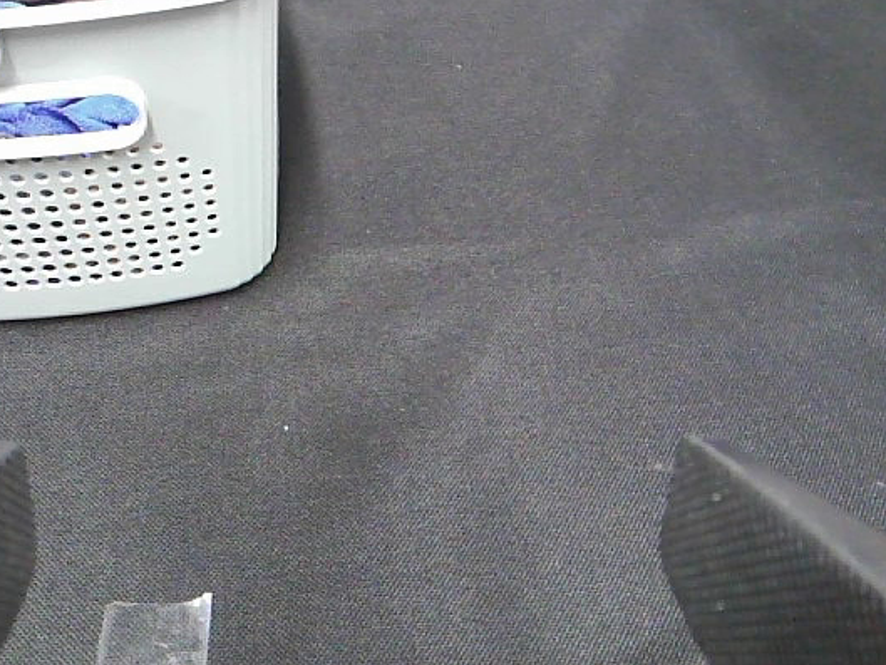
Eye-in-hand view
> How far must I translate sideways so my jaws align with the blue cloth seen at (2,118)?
16.8 cm left
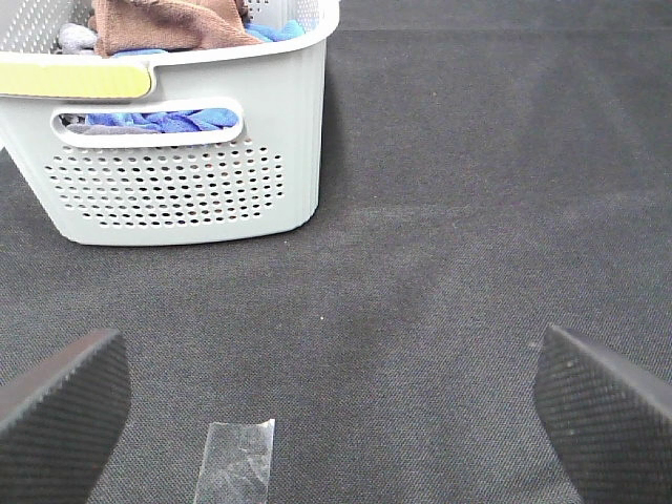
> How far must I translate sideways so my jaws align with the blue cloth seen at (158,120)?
13.8 cm left
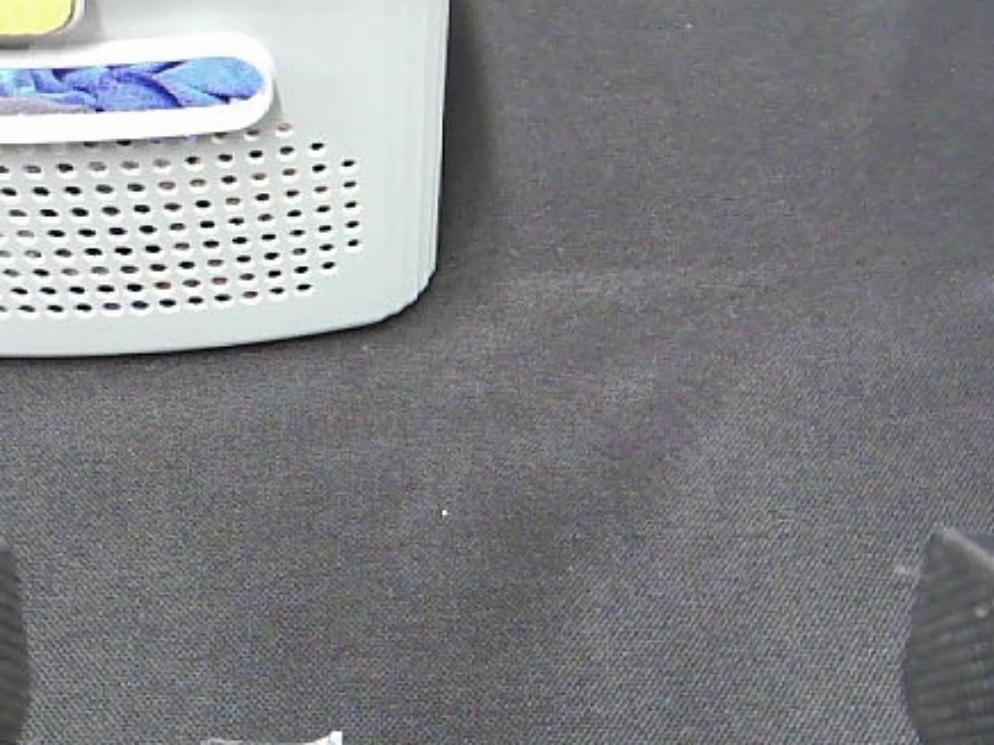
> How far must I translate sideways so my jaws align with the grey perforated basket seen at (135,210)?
10.8 cm left
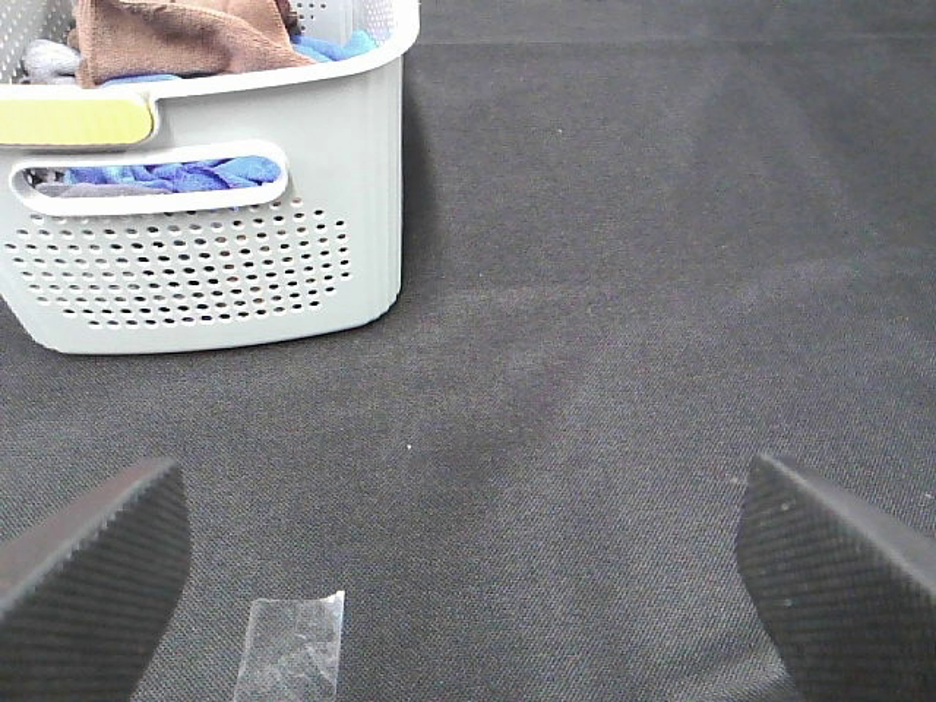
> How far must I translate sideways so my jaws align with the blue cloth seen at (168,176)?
16.4 cm left
